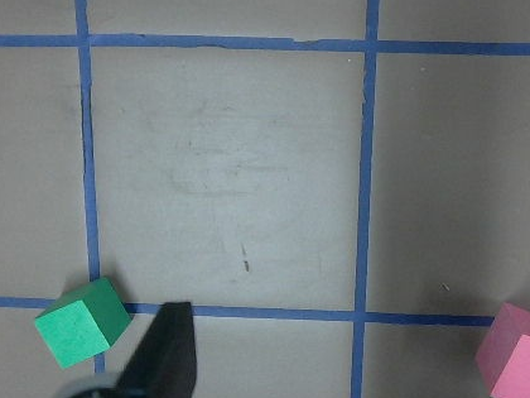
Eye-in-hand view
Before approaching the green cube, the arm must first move 22 cm left and 15 cm down.
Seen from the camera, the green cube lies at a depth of 49 cm.
